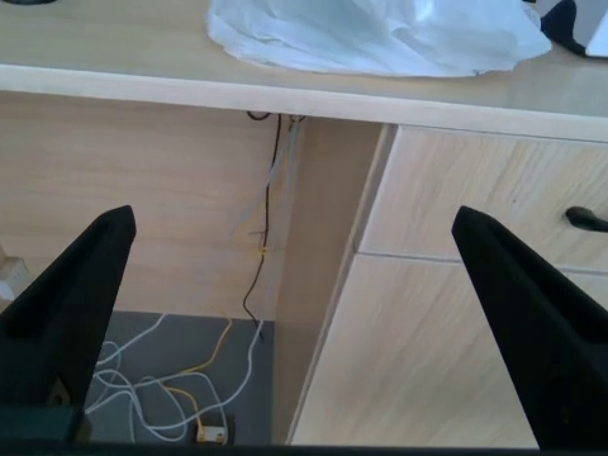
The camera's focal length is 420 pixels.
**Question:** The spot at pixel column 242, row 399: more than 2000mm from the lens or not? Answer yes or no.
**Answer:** no

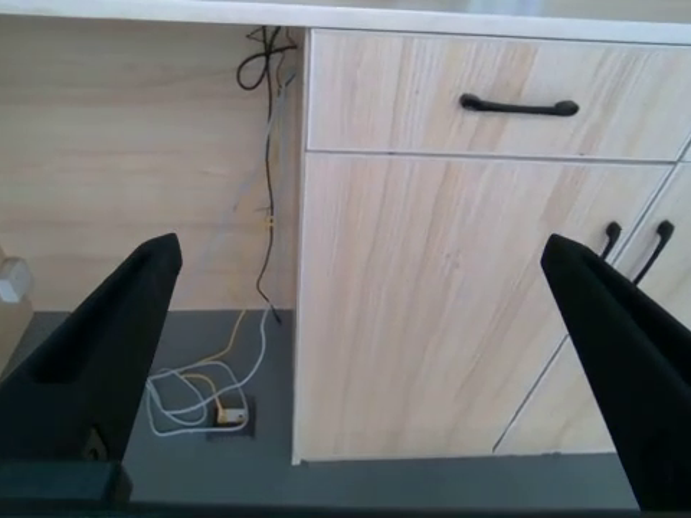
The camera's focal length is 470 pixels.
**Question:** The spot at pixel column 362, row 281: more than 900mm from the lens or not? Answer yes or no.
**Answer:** no

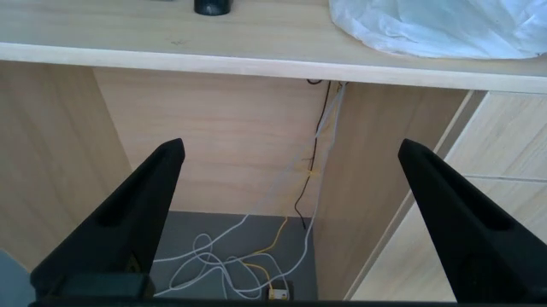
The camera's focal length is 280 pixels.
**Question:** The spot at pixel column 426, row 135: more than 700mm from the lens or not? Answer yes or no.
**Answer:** no

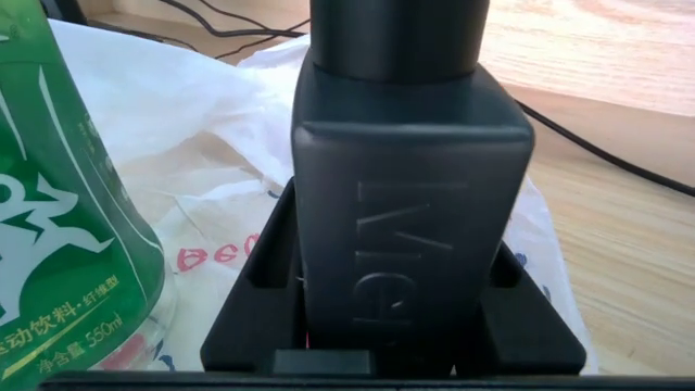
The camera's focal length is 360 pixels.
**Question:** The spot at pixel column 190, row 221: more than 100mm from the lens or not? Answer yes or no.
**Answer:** yes

